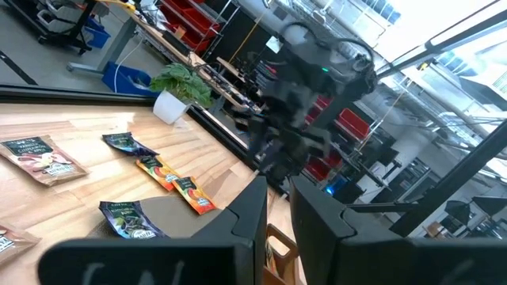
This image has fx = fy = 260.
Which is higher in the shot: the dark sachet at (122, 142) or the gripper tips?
the dark sachet at (122, 142)
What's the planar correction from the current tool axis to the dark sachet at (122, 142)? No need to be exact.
0.24 meters left, then 0.09 meters down
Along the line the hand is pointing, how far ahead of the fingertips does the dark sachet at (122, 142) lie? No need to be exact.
around 0.31 meters
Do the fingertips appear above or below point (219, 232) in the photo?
above
